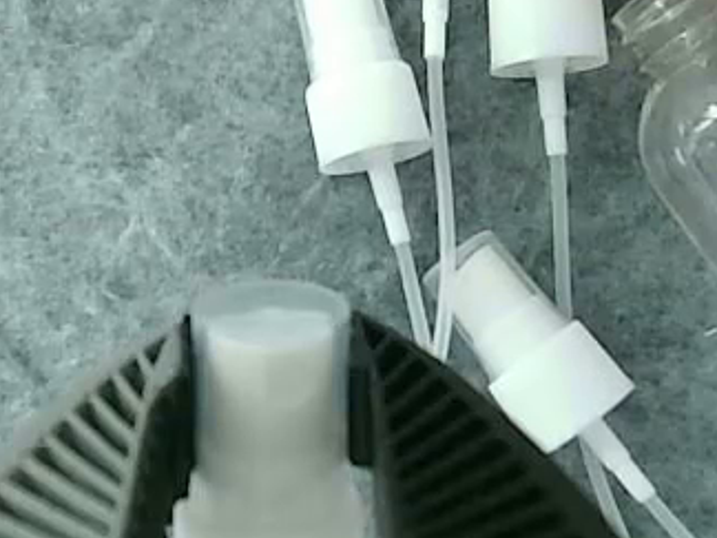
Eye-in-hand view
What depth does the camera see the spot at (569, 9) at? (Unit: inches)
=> 7.0 in
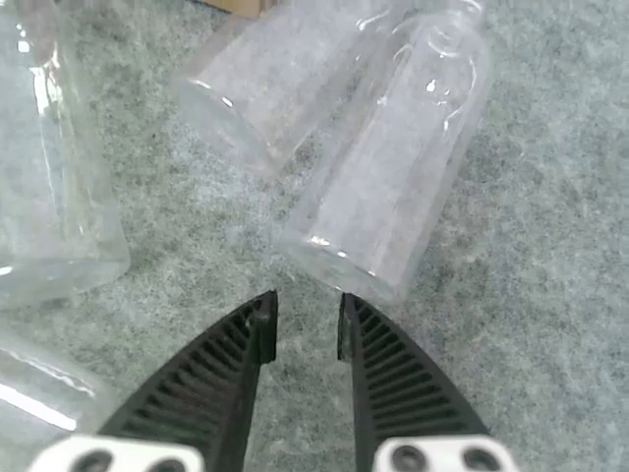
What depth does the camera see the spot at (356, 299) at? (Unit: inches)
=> 5.0 in
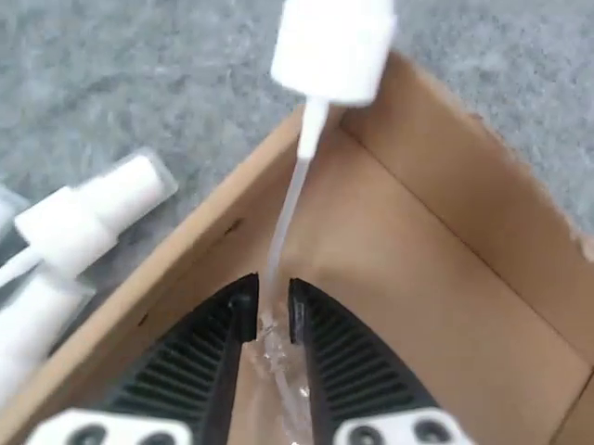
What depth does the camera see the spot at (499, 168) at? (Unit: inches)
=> 6.5 in
